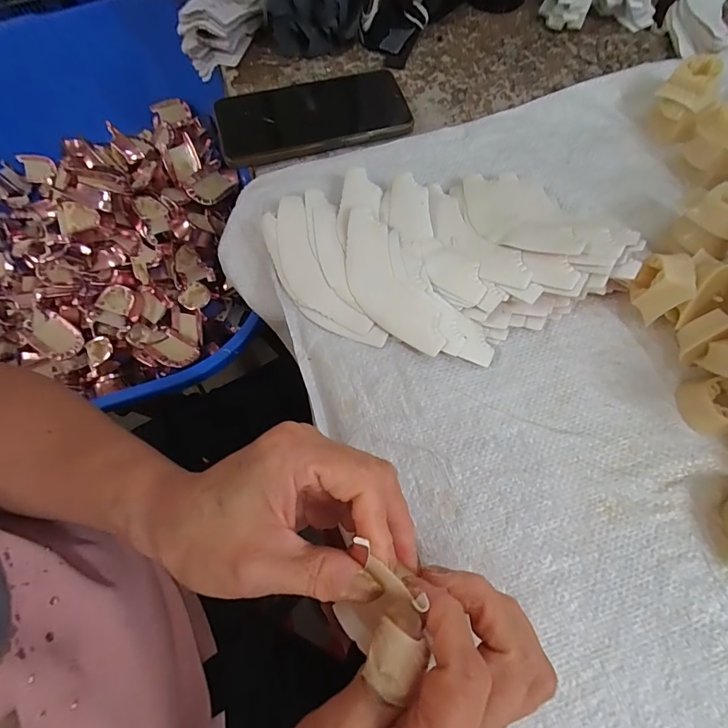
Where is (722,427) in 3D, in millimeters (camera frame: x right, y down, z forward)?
(223, 39, 238)

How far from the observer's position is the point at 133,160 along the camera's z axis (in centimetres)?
47.8

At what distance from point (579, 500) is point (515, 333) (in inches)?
4.42

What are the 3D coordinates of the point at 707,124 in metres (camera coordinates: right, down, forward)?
(0.267, -0.186, 0.288)

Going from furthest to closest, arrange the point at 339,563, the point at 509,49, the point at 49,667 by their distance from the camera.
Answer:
the point at 509,49 → the point at 49,667 → the point at 339,563

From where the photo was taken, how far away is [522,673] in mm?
148

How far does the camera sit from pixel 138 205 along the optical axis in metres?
0.43

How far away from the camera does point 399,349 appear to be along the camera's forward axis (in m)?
0.28

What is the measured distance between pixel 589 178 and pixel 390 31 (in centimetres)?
25.1

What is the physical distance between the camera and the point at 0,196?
66.8 centimetres

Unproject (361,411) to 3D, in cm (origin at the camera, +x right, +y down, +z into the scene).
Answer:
(0.0, 3.0, 26.6)

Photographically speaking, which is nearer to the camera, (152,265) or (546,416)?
(546,416)

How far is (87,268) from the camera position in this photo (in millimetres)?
468

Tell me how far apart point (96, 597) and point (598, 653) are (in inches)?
10.38

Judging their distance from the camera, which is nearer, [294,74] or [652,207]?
[652,207]

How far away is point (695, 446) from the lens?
0.24 metres

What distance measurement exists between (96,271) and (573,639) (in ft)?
1.76

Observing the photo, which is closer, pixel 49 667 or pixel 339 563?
pixel 339 563

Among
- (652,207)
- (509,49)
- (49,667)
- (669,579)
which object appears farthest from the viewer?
(509,49)

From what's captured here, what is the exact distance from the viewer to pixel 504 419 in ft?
0.85

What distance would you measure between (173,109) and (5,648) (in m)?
0.70

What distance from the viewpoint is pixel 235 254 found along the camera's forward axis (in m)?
0.34

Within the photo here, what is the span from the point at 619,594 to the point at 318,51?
51.5 centimetres
